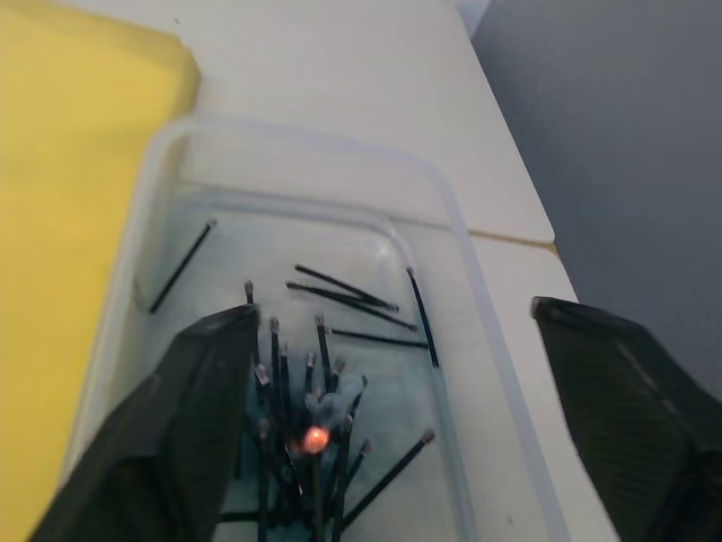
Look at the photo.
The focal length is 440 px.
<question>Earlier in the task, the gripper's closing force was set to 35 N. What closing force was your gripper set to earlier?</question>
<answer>My gripper's closing force was set to 35 N.</answer>
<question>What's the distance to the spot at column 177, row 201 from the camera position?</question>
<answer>about 9.0 inches</answer>
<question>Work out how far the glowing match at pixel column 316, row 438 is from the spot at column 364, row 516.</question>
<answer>about 1.4 inches</answer>
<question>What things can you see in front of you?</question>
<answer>I can see a clear plastic container holding thin black sticks, one with a glowing orange tip, plus a yellow object, a white surface and my dark gripper fingers.</answer>
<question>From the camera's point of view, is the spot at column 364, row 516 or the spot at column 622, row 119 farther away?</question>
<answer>the spot at column 622, row 119</answer>
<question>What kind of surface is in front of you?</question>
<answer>A white tabletop.</answer>
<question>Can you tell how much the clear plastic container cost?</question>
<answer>No, the photo can't show that.</answer>
